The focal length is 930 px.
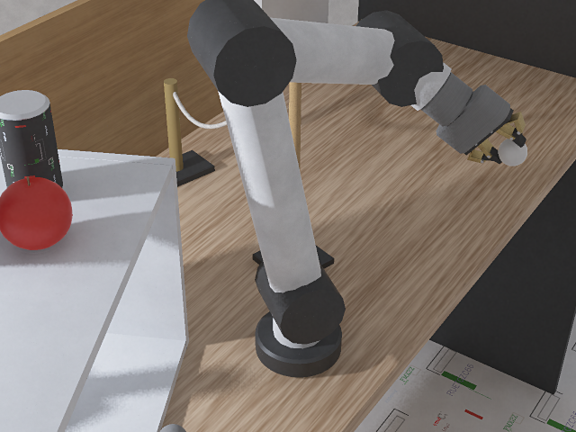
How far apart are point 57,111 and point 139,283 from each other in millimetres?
600

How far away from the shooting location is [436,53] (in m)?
1.231

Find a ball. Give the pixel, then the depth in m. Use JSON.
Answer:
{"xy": [512, 153], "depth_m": 1.284}

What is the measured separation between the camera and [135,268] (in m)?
1.287

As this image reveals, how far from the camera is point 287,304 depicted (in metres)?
1.243

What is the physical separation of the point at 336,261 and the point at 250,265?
0.141m

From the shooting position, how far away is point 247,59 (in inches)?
39.65

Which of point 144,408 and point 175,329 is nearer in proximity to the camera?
point 144,408

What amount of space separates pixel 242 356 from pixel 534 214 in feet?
3.898

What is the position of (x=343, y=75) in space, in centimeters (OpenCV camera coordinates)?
(6.9, -17.5, 115.7)

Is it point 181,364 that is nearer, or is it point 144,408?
point 144,408

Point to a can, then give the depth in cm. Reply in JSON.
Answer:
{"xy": [26, 137], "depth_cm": 105.0}

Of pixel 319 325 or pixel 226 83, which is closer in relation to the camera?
pixel 226 83

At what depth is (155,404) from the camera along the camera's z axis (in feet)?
4.119

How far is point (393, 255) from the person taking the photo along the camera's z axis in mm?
1550

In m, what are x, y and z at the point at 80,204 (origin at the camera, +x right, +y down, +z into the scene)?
(-0.248, -0.013, 1.106)

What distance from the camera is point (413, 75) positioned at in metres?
1.237

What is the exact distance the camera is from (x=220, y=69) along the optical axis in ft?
3.286

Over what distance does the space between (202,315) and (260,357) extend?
0.453 ft
